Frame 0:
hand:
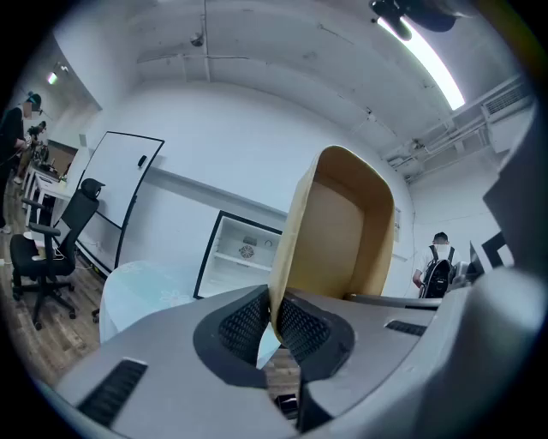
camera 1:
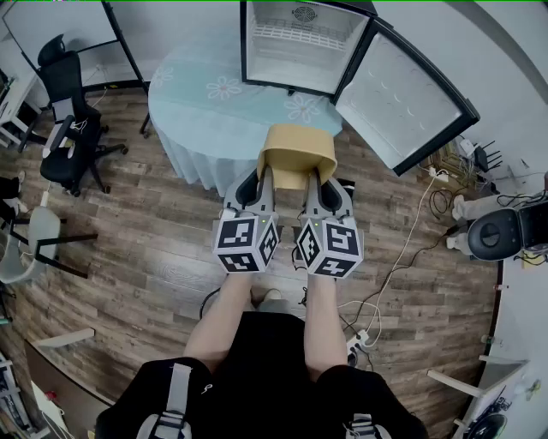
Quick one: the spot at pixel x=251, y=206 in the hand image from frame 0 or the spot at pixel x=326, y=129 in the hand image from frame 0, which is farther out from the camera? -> the spot at pixel x=326, y=129 in the hand image from frame 0
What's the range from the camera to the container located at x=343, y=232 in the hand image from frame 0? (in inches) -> 5.4 inches
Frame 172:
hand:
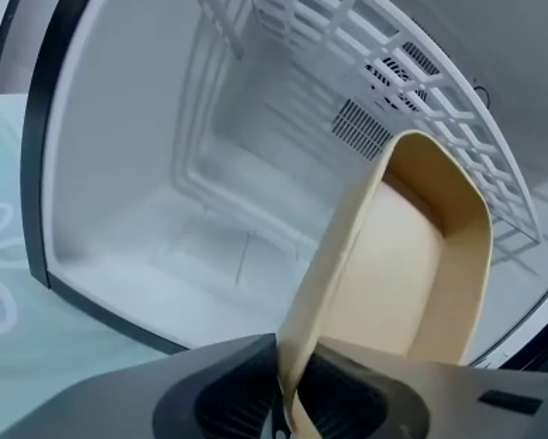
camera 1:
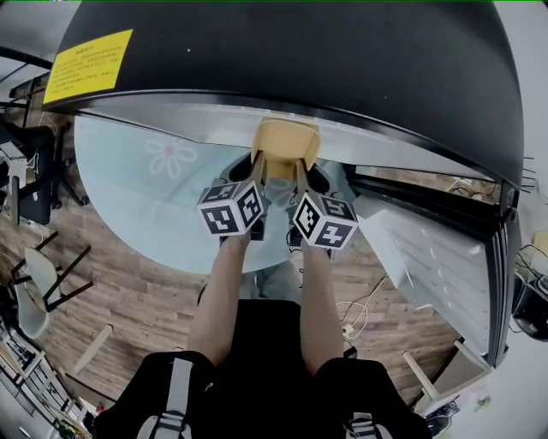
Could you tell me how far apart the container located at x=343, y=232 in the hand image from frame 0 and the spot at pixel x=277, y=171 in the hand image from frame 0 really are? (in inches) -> 47.5 inches
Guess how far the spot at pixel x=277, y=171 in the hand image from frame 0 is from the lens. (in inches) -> 48.7 inches
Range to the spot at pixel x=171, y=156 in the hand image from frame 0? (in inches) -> 40.0 inches
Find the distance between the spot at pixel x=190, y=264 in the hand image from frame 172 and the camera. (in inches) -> 6.7 inches
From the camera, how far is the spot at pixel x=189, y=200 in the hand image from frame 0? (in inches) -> 44.9 inches
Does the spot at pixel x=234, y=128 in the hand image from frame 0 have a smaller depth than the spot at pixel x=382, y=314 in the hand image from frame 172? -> no
